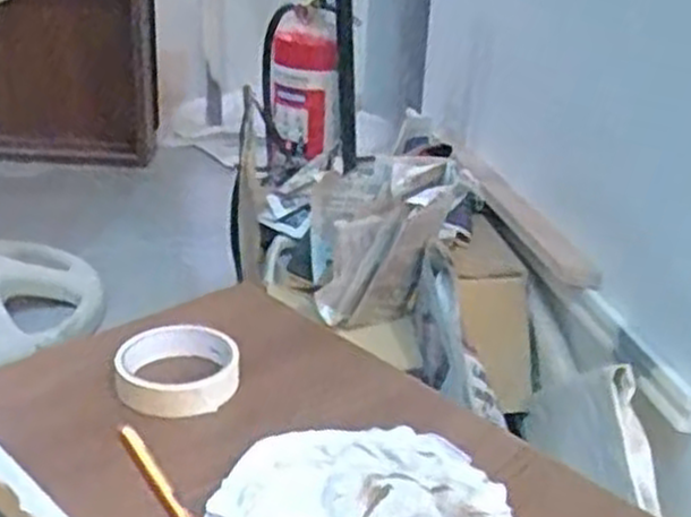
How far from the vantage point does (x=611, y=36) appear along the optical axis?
4.037ft

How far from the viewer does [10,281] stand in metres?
1.347

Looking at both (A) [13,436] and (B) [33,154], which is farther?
(B) [33,154]

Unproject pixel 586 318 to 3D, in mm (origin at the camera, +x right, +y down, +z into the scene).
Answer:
(281, 70, 1038)

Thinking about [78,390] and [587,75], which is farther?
[587,75]

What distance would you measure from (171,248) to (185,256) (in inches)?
1.70

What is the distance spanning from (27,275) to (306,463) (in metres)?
0.961

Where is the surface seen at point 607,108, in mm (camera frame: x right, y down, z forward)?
(410, -236, 1380)

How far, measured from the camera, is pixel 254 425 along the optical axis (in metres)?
0.648

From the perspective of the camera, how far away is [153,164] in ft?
6.781

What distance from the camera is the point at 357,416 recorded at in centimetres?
65.7

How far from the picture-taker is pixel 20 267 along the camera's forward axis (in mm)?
1425

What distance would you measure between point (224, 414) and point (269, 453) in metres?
0.082

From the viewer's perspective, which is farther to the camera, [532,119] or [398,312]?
[532,119]

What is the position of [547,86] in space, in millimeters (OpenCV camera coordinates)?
(338, -288, 1479)

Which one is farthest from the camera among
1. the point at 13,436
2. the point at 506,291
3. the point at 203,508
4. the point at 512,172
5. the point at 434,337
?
the point at 512,172

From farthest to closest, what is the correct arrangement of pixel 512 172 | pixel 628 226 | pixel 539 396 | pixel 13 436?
1. pixel 512 172
2. pixel 628 226
3. pixel 539 396
4. pixel 13 436

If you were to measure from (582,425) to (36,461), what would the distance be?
55.6 centimetres

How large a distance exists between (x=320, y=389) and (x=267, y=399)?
0.041 metres

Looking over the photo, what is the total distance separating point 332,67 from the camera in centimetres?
151.0

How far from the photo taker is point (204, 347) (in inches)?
27.76

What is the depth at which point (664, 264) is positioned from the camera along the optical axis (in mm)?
1450

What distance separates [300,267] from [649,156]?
23.30 inches
